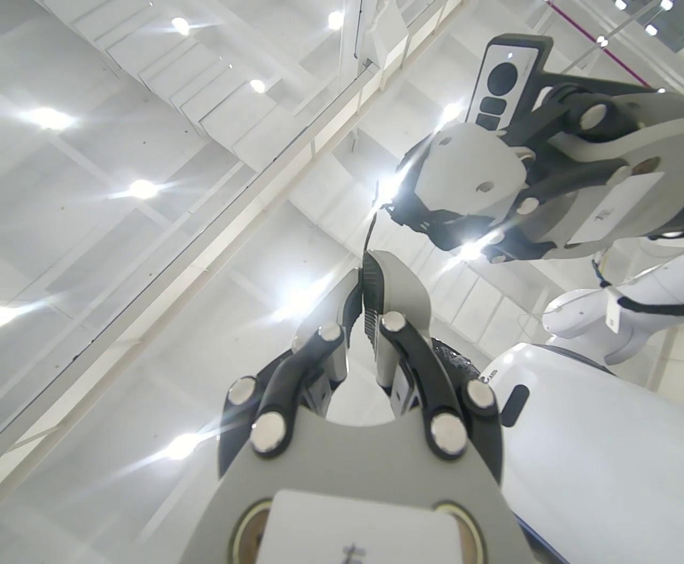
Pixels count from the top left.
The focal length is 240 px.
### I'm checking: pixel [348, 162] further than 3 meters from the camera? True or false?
true

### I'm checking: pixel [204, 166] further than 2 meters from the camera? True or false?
true

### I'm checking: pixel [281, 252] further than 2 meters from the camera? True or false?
true

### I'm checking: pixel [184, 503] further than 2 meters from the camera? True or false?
true

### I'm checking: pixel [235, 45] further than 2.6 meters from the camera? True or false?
true

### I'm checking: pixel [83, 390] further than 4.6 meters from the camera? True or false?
false

